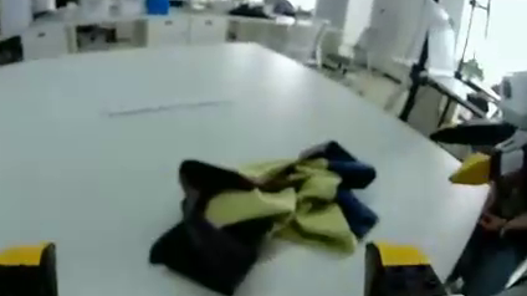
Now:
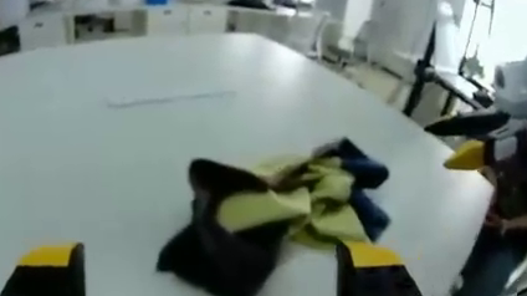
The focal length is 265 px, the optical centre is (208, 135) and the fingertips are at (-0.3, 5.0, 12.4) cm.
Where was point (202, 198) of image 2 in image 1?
[192, 197]
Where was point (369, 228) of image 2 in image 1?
[355, 226]
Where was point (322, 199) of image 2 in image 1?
[308, 198]
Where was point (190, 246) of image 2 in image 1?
[181, 241]
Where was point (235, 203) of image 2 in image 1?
[222, 201]
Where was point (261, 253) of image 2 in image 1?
[244, 247]
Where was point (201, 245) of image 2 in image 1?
[191, 240]
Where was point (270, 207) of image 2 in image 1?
[254, 204]
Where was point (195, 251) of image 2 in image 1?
[185, 246]
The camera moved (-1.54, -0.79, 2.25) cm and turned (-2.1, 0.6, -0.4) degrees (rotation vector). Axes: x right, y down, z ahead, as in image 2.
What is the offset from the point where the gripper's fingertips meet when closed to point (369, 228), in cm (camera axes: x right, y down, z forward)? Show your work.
Match in image 1: (355, 226)
Lens distortion: too large to triangulate
Depth by eye: about 27.5 cm
Right of the camera: about 20.4 cm
Down from the camera: about 11.8 cm
Offset = (right, down, depth) - fingertips = (20.4, 11.8, 27.5) - (-0.3, 5.0, 12.4) = (20.7, 6.8, 15.1) cm
Between the fingers? no
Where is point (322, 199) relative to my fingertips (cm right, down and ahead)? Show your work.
Match in image 1: (308, 198)
Lens distortion: too large to triangulate
Depth by eye: about 29.3 cm
Right of the camera: about 13.8 cm
Down from the camera: about 7.8 cm
Offset = (right, down, depth) - fingertips = (13.8, 7.8, 29.3) - (-0.3, 5.0, 12.4) = (14.1, 2.8, 16.9) cm
Between the fingers? no
